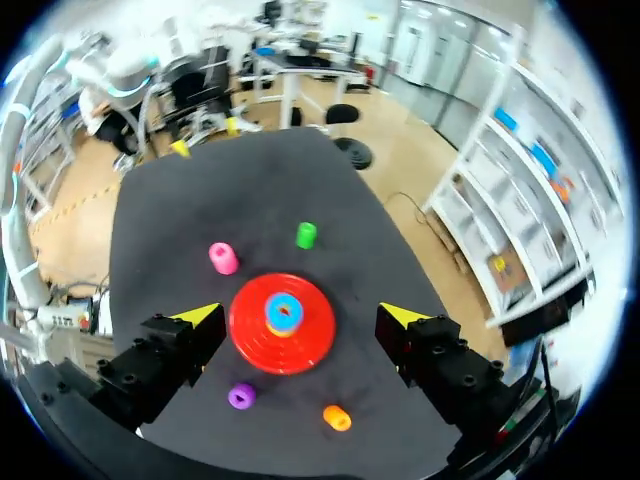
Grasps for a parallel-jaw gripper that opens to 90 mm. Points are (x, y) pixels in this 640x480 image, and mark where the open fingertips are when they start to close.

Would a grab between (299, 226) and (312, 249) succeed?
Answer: Yes

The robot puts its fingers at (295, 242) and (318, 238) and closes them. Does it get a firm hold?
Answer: Yes

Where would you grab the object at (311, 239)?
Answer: [[293, 235], [319, 241]]

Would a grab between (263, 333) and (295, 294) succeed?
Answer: Yes

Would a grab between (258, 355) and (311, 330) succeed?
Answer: No

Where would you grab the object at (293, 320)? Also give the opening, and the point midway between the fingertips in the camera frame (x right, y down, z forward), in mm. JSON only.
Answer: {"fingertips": [[259, 311], [308, 319]], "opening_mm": 63, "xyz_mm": [-30, 103, 249]}

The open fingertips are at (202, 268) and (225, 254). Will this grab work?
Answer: No

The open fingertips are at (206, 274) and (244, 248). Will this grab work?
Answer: Yes

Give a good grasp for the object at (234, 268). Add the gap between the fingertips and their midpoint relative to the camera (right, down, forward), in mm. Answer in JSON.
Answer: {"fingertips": [[210, 267], [239, 252]], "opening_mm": 60, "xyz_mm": [-147, 48, 352]}

